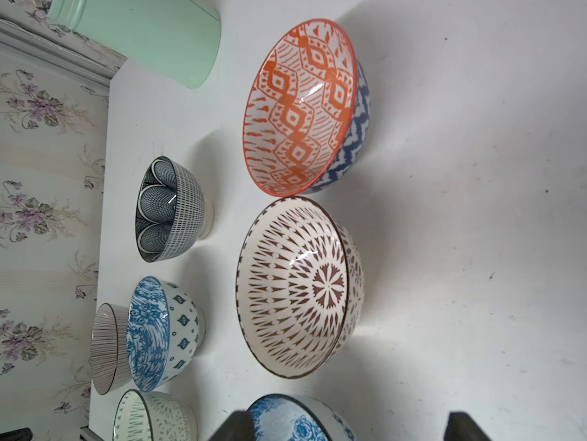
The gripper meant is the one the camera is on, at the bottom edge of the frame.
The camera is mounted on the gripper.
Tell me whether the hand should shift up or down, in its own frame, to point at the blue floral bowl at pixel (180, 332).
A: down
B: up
A: down
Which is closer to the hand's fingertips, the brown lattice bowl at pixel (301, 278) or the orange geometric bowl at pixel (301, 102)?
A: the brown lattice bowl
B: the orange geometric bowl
A: the brown lattice bowl
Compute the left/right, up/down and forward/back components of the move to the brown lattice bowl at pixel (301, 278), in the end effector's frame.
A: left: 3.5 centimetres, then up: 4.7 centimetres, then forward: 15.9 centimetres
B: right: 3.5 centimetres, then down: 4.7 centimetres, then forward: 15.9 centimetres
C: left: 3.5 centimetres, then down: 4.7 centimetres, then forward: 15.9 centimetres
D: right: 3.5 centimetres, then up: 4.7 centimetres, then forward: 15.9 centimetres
C: left: 3.5 centimetres, then down: 4.7 centimetres, then forward: 15.9 centimetres
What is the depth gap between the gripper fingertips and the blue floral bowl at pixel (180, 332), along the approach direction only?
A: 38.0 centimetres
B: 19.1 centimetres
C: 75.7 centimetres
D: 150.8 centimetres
B: 19.1 centimetres
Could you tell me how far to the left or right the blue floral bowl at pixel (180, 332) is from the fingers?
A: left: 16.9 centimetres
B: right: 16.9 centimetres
A: left: 16.9 centimetres
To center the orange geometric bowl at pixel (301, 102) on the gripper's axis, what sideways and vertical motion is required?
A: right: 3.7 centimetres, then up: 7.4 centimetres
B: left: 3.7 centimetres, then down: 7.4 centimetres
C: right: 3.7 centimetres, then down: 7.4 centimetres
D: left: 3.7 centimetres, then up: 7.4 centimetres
D: left: 3.7 centimetres, then up: 7.4 centimetres
